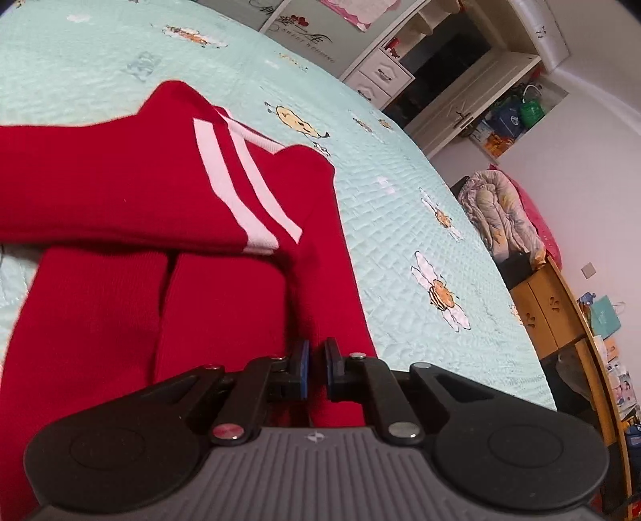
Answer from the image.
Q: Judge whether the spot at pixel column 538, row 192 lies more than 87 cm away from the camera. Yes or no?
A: yes
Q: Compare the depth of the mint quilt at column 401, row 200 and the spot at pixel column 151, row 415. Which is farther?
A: the mint quilt at column 401, row 200
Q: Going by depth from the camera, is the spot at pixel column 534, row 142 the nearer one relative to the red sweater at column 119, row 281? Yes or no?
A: no
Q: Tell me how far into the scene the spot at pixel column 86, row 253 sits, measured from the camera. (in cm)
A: 11.2 cm
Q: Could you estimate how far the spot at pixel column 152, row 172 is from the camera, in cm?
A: 15.6 cm
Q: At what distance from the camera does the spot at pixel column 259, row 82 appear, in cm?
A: 44.8 cm
